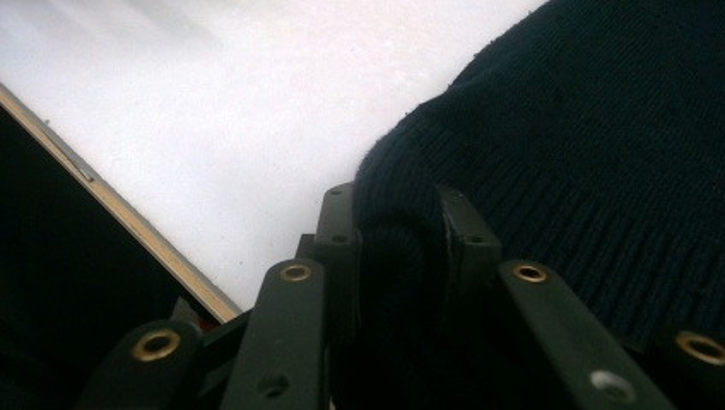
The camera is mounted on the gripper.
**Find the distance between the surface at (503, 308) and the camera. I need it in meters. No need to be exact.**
The depth is 0.07 m.

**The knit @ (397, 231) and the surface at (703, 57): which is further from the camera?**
The surface at (703, 57) is further.

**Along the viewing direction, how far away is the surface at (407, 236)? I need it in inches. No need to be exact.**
That's 4 in.

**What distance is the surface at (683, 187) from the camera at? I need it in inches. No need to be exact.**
Approximately 6 in.

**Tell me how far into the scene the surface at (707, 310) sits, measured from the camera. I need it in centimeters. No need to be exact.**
It's roughly 11 cm from the lens.

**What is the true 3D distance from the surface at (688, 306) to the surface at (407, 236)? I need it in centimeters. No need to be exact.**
My estimate is 9 cm.

